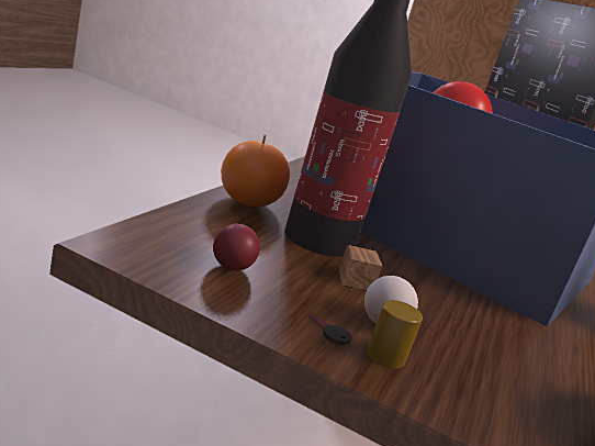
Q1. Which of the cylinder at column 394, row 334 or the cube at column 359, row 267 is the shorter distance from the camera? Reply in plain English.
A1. Going with the cylinder.

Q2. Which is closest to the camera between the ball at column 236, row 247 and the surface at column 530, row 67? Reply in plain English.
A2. The ball at column 236, row 247.

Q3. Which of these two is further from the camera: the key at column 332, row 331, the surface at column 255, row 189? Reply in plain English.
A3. The surface at column 255, row 189 is further away.

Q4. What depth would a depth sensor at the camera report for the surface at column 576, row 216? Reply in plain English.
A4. The surface at column 576, row 216 sits about 0.558 meters away.

